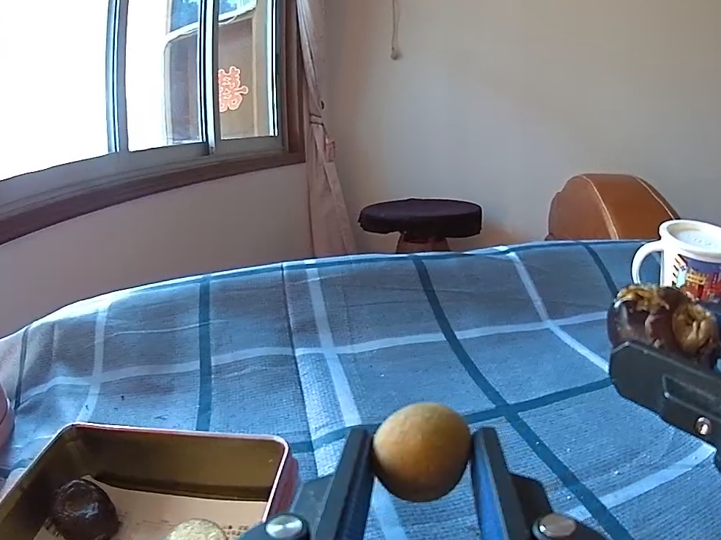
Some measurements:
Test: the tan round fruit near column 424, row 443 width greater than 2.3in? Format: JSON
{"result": false}

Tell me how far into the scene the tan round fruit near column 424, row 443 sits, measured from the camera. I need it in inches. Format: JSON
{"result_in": 4.2}

